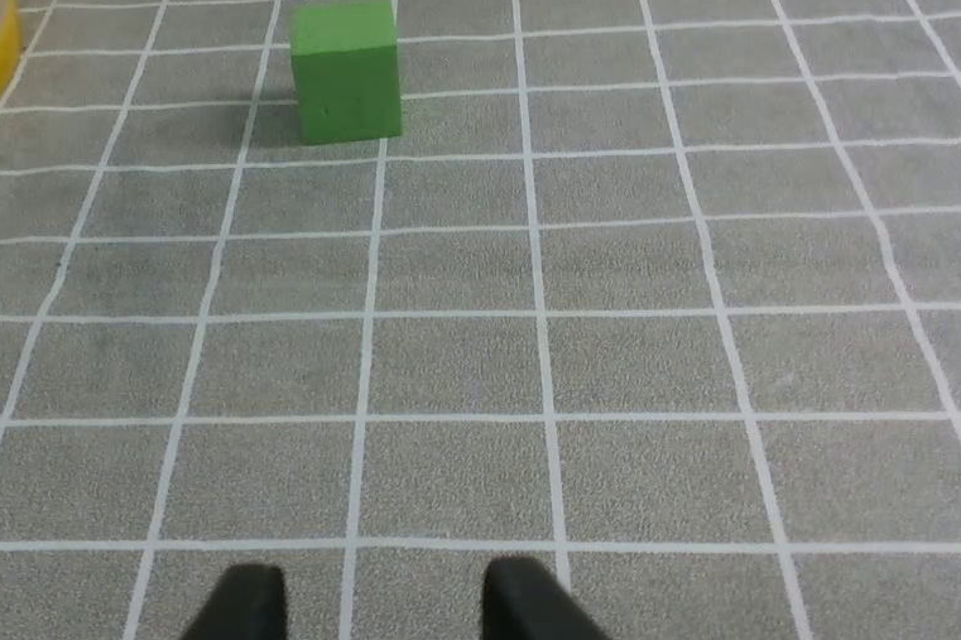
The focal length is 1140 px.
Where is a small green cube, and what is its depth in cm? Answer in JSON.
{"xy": [345, 37], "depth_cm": 37.3}
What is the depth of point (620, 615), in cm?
24.6
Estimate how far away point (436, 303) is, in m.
0.325
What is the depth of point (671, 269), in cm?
32.7
